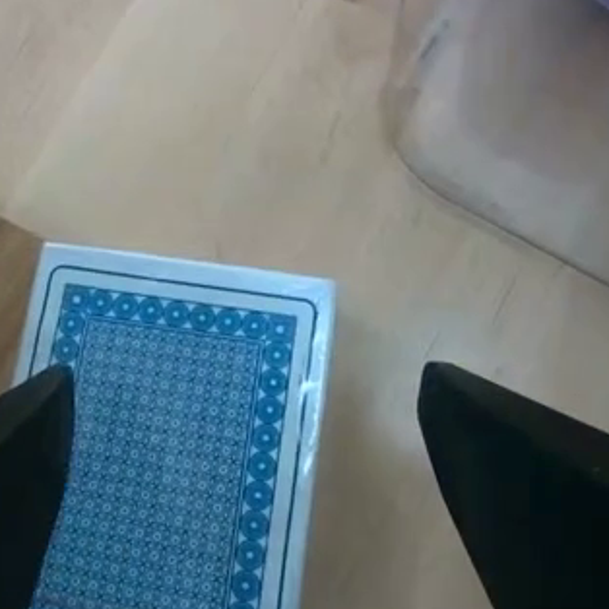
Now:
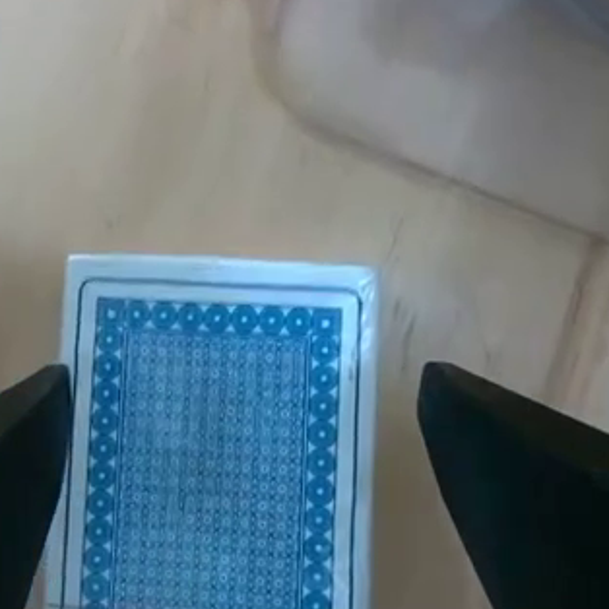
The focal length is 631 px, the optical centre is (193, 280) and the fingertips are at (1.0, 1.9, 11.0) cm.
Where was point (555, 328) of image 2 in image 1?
out of view
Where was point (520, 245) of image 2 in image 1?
out of view
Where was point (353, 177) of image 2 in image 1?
[466, 244]
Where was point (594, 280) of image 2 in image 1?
out of view
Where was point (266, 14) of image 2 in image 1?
[401, 76]
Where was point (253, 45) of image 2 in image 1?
[384, 101]
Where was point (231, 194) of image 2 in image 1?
[341, 240]
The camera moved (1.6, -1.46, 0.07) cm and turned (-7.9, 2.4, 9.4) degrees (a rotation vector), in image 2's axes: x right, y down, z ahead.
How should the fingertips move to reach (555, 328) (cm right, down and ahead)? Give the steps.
Match in image 1: out of view, so can't triangulate
Depth ≈ 13.6 cm
Right of the camera = (x − centre x) × depth ÷ focal length = (555 − 193) × 13.6 ÷ 631 = 7.8 cm
Down from the camera = (y − centre y) × depth ÷ focal length = (328 − 280) × 13.6 ÷ 631 = 1.0 cm
Offset = (right, down, depth) − fingertips = (7.8, 1.0, 13.6) − (1.0, 1.9, 11.0) = (6.8, -0.9, 2.6) cm
Would closing now pinch that exact spot? no
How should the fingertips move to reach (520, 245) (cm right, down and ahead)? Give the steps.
Match in image 1: out of view, so can't triangulate
Depth ≈ 13.8 cm
Right of the camera = (x − centre x) × depth ÷ focal length = (520 − 193) × 13.8 ÷ 631 = 7.2 cm
Down from the camera = (y − centre y) × depth ÷ focal length = (245 − 280) × 13.8 ÷ 631 = -0.8 cm
Offset = (right, down, depth) − fingertips = (7.2, -0.8, 13.8) − (1.0, 1.9, 11.0) = (6.2, -2.7, 2.8) cm
Would closing now pinch that exact spot? no
